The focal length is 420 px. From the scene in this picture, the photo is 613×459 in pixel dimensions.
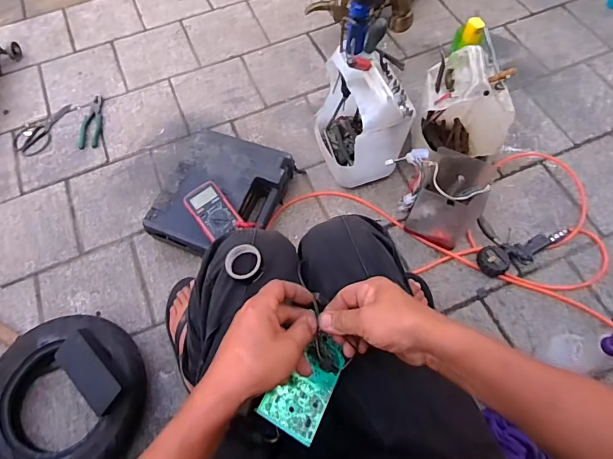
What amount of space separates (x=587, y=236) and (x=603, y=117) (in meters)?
0.41

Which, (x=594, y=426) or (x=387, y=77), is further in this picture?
(x=387, y=77)

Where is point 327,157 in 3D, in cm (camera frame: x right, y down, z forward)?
(5.4, -19.6, 113.4)

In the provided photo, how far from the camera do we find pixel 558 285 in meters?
1.08

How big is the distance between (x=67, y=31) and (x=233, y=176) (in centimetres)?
89.2

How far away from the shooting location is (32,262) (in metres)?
1.07

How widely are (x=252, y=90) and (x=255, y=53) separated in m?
0.15

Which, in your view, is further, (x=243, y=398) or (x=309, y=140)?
(x=309, y=140)

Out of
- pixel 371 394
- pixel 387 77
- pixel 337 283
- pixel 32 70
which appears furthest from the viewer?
pixel 32 70

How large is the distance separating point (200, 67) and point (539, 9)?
116.3 cm

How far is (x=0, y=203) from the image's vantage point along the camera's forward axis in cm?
112.2

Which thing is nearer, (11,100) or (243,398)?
(243,398)

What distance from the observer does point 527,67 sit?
52.54 inches

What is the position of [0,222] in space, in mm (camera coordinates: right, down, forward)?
(-829, -19, 1105)

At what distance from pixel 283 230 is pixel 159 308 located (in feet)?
1.19

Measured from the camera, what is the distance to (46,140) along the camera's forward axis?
1.21 meters

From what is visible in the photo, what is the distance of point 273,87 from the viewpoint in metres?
1.31

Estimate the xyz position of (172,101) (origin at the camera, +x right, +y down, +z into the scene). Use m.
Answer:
(-0.425, -0.405, 1.283)

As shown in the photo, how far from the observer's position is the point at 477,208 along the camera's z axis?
1.11 m

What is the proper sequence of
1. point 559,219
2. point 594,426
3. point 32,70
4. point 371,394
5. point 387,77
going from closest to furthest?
point 594,426 → point 371,394 → point 387,77 → point 559,219 → point 32,70

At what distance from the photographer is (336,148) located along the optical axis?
1.19 m

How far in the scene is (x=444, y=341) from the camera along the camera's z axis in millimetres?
449

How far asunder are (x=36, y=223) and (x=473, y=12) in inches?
59.68
